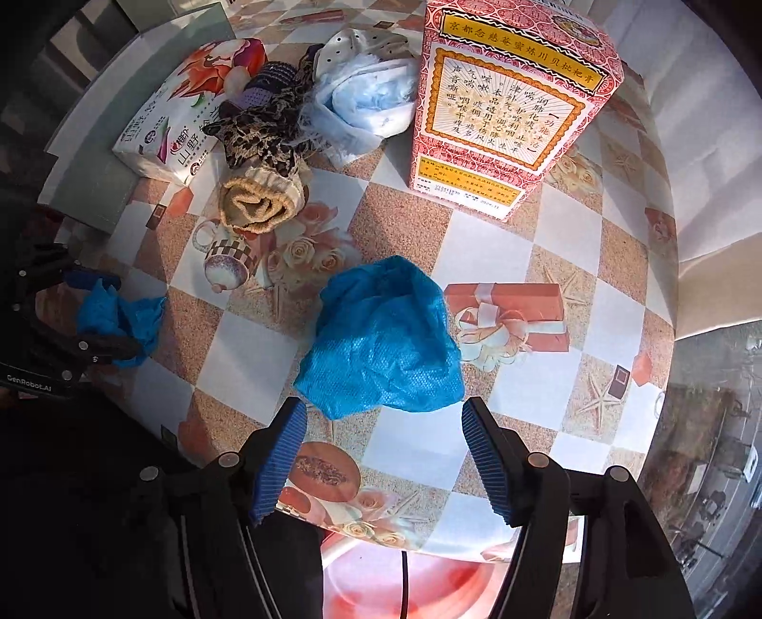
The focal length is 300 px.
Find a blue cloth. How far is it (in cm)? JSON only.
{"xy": [385, 346], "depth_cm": 14.3}
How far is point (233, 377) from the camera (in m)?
0.19
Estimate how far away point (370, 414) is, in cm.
18.6
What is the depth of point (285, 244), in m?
0.20
